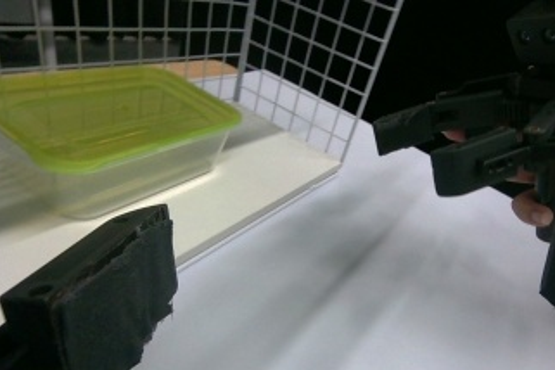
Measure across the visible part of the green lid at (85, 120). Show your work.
Physical size ≈ 14.6 cm
Edges: (0, 128), (233, 107)
Size in pixels = sqrt((233 - 0)^2 + (128 - 107)^2) = 234 px
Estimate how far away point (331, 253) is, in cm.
30.1
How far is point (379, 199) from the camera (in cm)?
39.3
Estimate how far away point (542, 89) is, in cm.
21.2
